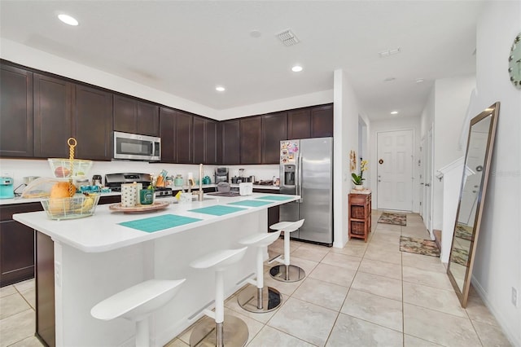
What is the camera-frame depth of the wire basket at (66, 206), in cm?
134.2
